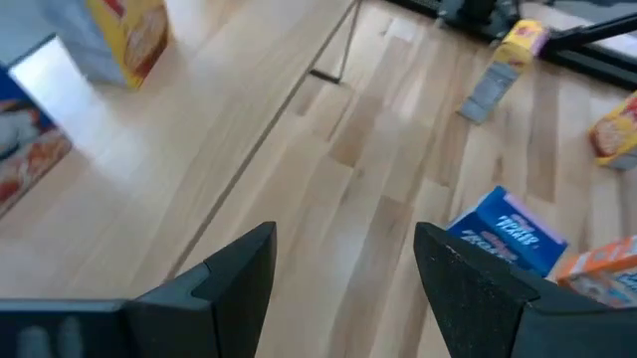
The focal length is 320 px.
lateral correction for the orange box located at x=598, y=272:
right
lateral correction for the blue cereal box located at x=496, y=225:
right
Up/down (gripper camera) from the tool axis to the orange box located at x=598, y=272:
down
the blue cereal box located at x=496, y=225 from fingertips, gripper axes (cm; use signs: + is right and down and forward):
13.2, 6.7, 13.6
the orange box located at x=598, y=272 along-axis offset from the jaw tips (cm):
18.2
